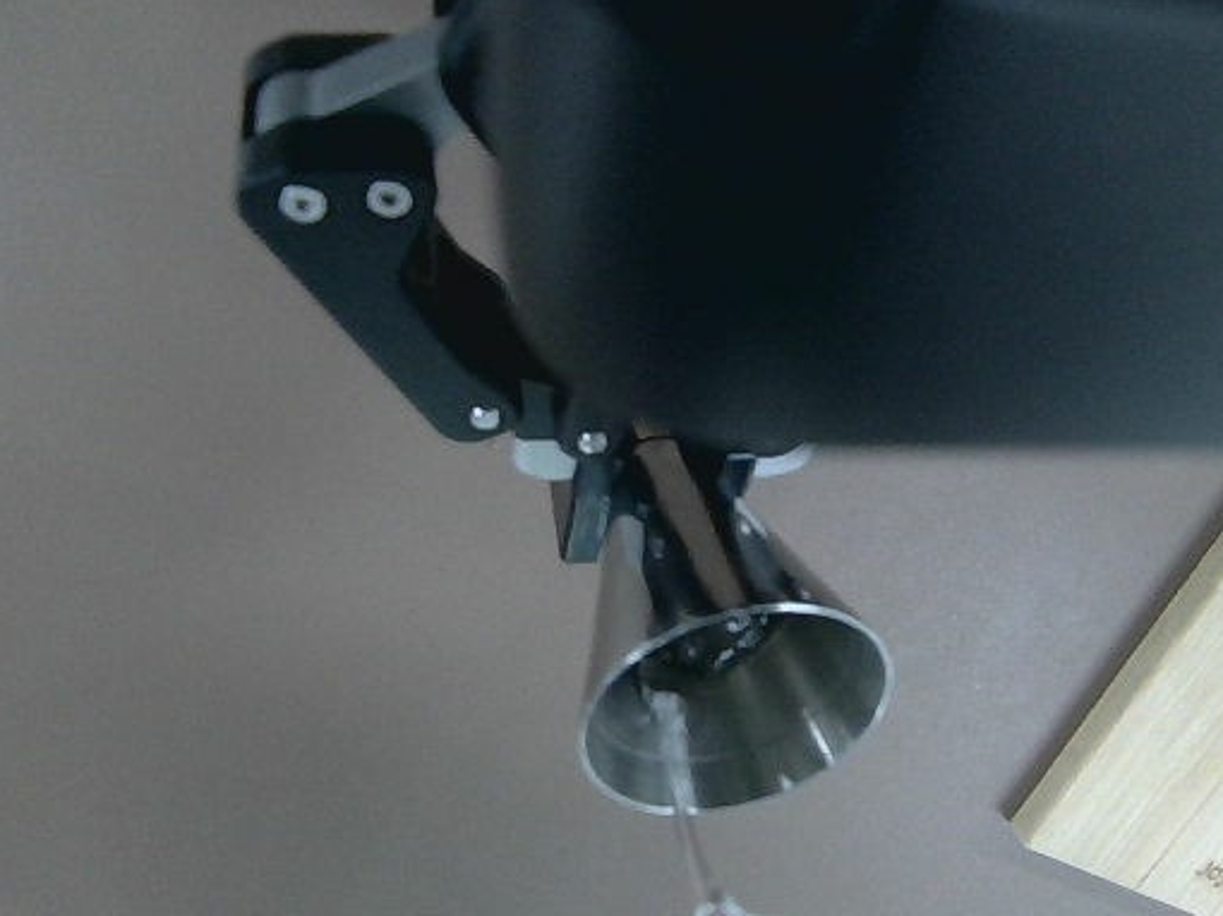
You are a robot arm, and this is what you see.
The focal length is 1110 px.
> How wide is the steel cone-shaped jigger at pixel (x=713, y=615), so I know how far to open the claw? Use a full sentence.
The real width of the steel cone-shaped jigger at pixel (x=713, y=615) is roughly 4.5 cm.
